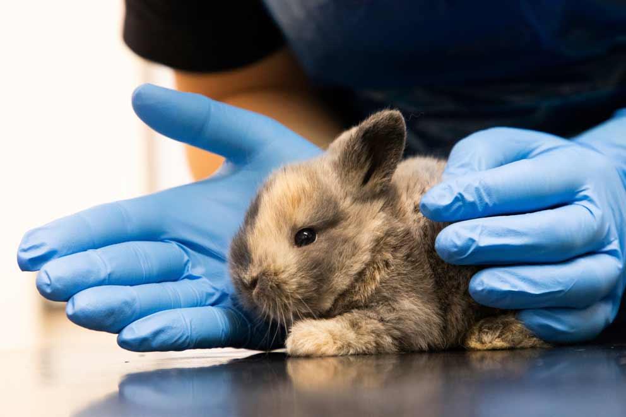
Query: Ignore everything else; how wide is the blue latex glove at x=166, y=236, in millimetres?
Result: 111 mm
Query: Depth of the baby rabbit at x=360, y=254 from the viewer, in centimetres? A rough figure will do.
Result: 45 cm
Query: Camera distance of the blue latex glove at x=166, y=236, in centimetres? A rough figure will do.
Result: 50 cm
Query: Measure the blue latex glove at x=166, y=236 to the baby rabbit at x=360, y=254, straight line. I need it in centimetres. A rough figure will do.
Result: 10 cm
